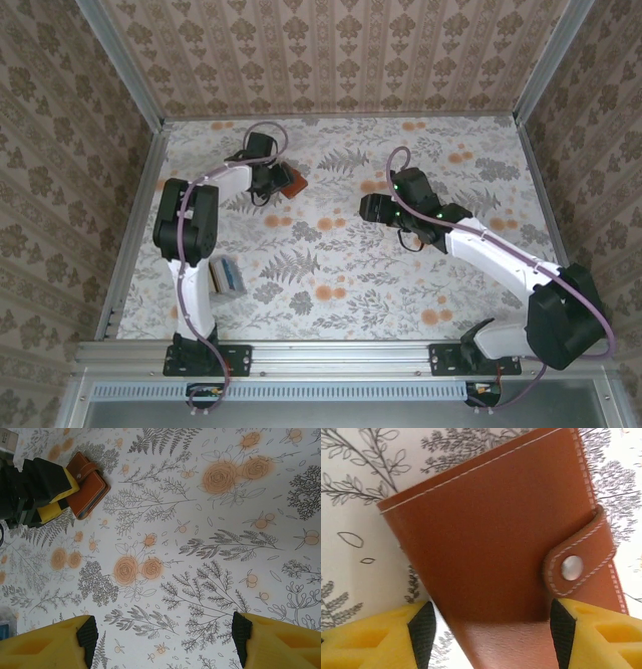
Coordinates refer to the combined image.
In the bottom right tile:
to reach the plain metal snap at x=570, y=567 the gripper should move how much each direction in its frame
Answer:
right: 3.0 centimetres, up: 1.7 centimetres and forward: 0.5 centimetres
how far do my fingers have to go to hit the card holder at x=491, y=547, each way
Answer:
left: 0.0 centimetres, up: 2.8 centimetres and forward: 0.1 centimetres
